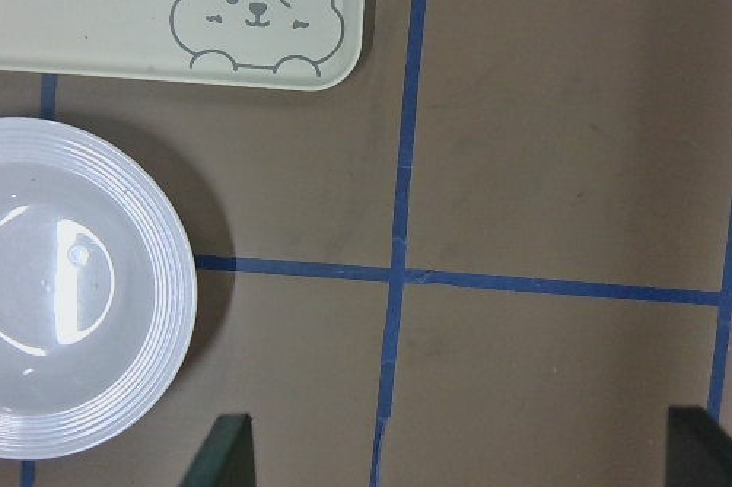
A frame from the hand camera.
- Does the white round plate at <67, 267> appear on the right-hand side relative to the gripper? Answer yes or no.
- No.
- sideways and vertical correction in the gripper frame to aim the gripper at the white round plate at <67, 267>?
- 9.5 inches to the left; 1.3 inches down.
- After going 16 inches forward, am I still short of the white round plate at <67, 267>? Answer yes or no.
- No.
